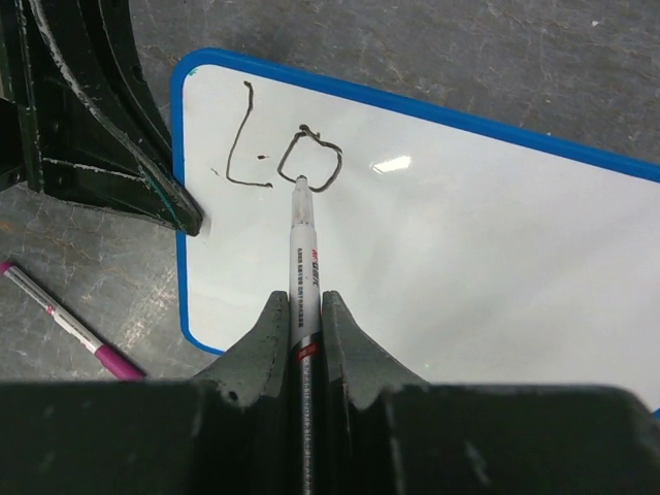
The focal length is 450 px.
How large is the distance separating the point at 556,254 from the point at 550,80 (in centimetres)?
21.2

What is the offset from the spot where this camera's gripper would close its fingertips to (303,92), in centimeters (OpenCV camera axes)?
(-0.4, -7.9, 2.5)

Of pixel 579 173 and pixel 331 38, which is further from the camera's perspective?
pixel 331 38

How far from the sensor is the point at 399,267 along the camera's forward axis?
0.745 ft

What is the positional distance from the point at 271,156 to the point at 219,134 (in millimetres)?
25

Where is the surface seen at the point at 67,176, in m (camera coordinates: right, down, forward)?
(-0.131, -0.035, 0.216)

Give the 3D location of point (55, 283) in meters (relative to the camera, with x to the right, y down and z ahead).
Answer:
(-0.213, 0.028, 0.335)

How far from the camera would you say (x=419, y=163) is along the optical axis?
18.8cm

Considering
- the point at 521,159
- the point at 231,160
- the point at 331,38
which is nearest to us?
the point at 521,159

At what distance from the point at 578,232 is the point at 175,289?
0.270 meters

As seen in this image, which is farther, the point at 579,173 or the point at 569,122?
the point at 569,122

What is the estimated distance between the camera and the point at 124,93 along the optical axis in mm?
207

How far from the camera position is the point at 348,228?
216 mm

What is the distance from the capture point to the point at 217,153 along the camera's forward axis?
0.201 meters

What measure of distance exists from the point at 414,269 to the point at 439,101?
0.598 feet

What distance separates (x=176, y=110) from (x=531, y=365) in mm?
232

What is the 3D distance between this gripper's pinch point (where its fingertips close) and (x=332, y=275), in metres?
0.089

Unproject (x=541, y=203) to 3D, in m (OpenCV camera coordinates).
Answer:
(0.090, -0.019, 0.191)

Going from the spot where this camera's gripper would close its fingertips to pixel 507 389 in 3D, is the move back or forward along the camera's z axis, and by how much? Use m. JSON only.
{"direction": "back", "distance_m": 0.115}

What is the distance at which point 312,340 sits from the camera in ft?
0.334

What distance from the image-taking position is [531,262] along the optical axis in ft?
0.693

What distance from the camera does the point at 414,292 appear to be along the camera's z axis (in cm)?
23.7

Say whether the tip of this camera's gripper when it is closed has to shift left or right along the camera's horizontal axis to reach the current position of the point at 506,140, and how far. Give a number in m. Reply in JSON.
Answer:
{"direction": "right", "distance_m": 0.076}

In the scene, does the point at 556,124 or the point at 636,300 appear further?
the point at 556,124

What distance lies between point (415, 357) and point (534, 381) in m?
0.071

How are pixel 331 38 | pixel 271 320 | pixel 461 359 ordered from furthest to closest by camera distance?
pixel 331 38
pixel 461 359
pixel 271 320

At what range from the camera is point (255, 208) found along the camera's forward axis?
0.218m
